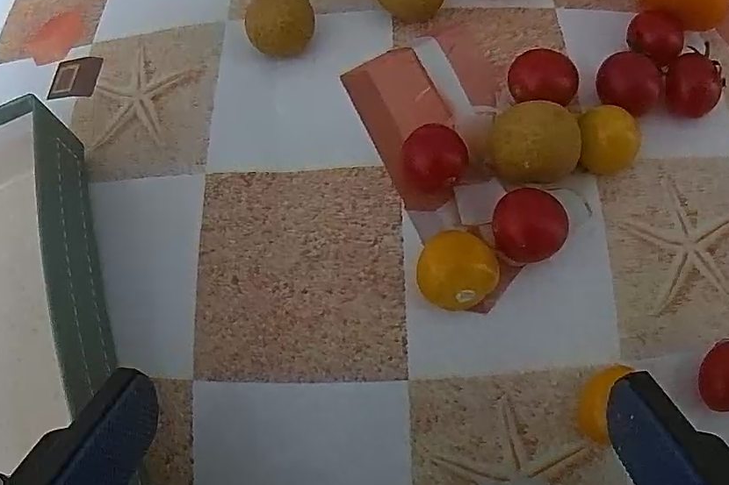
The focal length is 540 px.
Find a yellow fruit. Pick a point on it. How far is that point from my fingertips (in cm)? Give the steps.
Where the fingertips would meet: pixel (378, 358), depth ≈ 13.1 cm
Yellow fruit: pixel (459, 269), depth ≈ 14.1 cm
Forward = object depth - fingertip depth = 14.1 - 13.1 = 1.0 cm
Right of the fingertips ≈ 2.1 cm
Down from the fingertips ≈ -2.1 cm
Straight-line distance = √(forward² + right² + down²) = √(1.0² + 2.1² + (-2.1)²) = 3.1 cm
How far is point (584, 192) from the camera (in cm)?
16.5
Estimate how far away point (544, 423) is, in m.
0.141
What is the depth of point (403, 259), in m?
0.160
